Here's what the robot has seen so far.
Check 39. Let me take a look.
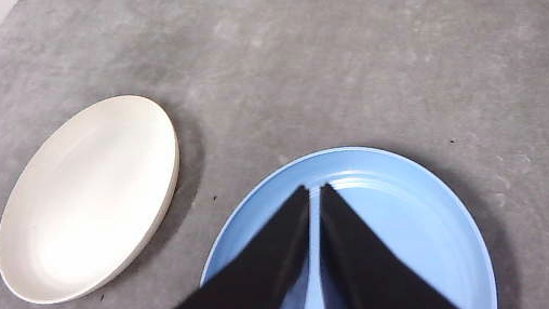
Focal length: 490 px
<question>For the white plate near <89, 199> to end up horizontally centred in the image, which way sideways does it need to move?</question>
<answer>right</answer>
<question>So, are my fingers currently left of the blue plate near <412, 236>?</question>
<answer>yes</answer>
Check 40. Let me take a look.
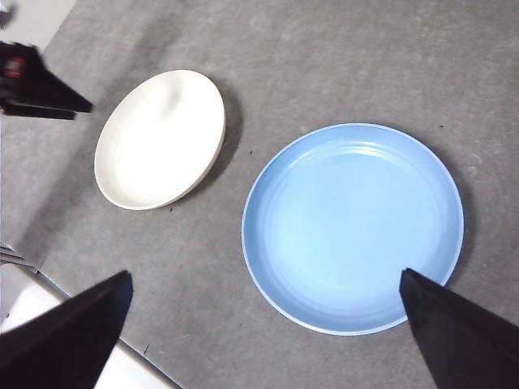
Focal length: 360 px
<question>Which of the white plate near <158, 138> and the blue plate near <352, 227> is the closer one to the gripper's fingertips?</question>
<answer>the blue plate</answer>
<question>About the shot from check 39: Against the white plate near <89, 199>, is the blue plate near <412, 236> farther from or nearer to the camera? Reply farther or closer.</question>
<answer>closer</answer>
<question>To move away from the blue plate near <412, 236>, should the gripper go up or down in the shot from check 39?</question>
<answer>up</answer>
